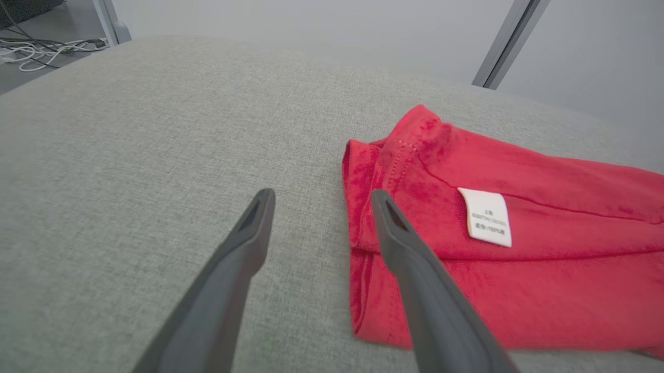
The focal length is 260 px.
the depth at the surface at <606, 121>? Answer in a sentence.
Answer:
Looking through the camera, the surface at <606, 121> is about 30.2 centimetres away.
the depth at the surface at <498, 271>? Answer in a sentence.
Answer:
Looking through the camera, the surface at <498, 271> is about 13.5 centimetres away.
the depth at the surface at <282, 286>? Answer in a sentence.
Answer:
Looking through the camera, the surface at <282, 286> is about 12.2 centimetres away.
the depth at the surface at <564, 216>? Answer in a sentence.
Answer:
Looking through the camera, the surface at <564, 216> is about 16.0 centimetres away.
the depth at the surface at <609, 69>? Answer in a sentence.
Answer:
Looking through the camera, the surface at <609, 69> is about 52.5 centimetres away.
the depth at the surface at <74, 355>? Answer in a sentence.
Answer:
Looking through the camera, the surface at <74, 355> is about 9.7 centimetres away.
